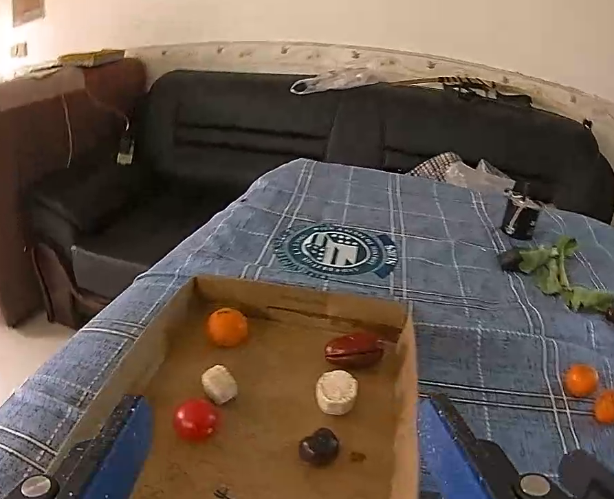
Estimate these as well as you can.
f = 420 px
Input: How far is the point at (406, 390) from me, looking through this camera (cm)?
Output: ~29.3 cm
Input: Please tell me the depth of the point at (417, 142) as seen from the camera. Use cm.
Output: ~136.8 cm
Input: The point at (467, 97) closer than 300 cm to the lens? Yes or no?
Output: yes
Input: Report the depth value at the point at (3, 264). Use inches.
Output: ~49.4 in
